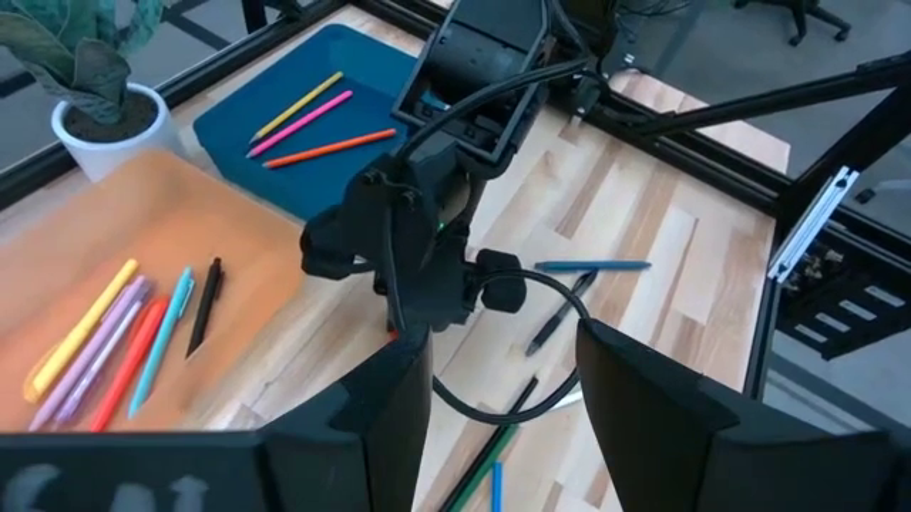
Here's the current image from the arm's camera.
(1) How far off is the yellow pencil near x=51, y=364 from the fingertips in each gripper direction in cm?
Solution: left by 34.3, down by 15.1, forward by 22.2
(2) Is the orange pencil near x=144, y=334 right of the gripper or left of it?
Solution: left
(3) Is the blue pen near x=185, y=283 further left than the gripper is? Return a boolean.
Solution: true
(4) How far should I advance the hand so its fingertips are level with the orange pencil near x=144, y=334 in cm? Leave out the unit.
Solution: 25.3
